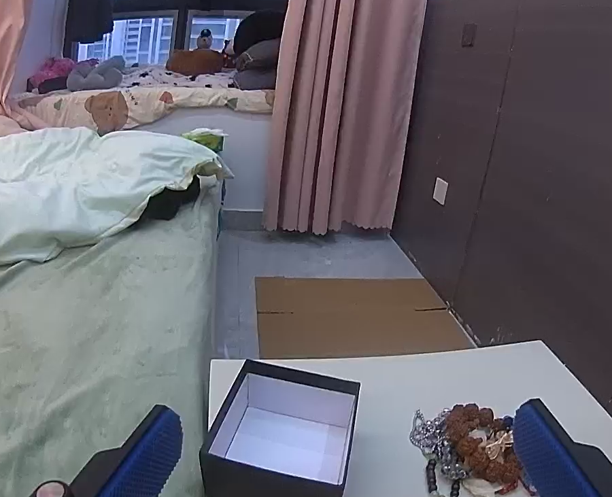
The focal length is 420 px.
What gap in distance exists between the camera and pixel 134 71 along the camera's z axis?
2179mm

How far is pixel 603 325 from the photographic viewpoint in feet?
2.46

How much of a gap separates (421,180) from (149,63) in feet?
6.25

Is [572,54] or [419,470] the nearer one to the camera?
[419,470]

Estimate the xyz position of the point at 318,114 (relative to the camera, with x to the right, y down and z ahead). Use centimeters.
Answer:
(4.5, -56.0, 168.7)

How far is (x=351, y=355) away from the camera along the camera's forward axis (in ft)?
3.92

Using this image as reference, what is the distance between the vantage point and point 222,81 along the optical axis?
80.71 inches

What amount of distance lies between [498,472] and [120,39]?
297.0 centimetres

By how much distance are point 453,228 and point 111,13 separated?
2079 millimetres

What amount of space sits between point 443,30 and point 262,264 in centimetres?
123.6

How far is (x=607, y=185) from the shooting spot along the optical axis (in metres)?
0.76

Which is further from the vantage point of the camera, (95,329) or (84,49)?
(84,49)

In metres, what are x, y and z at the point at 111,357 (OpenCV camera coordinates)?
(-0.226, 0.120, 0.434)

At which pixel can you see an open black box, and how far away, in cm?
(283, 442), 34.9 cm

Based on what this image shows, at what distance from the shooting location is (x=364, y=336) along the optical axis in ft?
4.22

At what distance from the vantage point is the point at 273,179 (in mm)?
1794

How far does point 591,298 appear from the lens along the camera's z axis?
798 mm

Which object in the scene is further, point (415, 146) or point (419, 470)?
point (415, 146)
